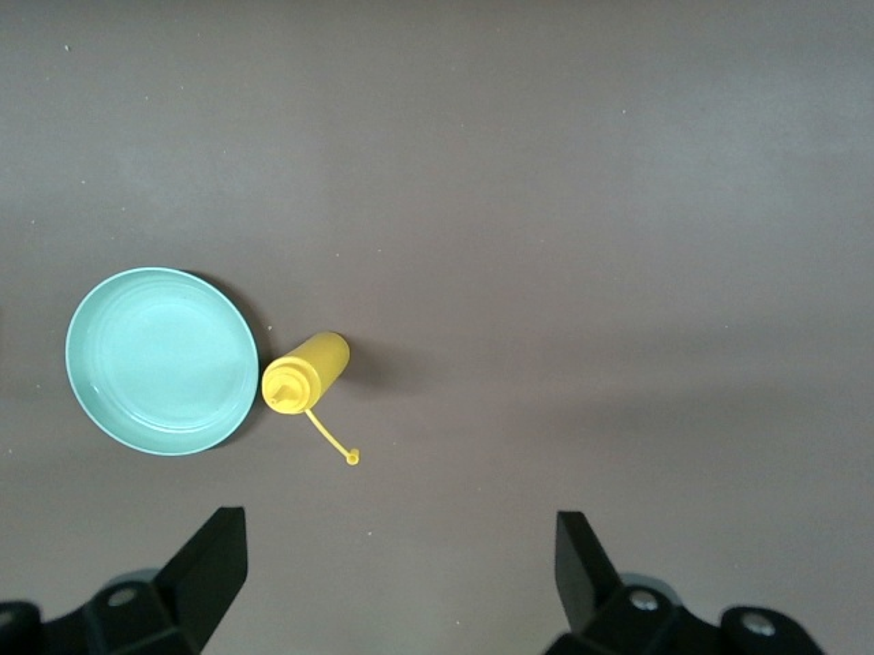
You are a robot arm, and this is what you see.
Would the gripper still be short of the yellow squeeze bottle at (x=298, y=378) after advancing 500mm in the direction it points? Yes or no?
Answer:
no
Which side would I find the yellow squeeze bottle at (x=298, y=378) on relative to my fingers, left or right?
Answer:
left
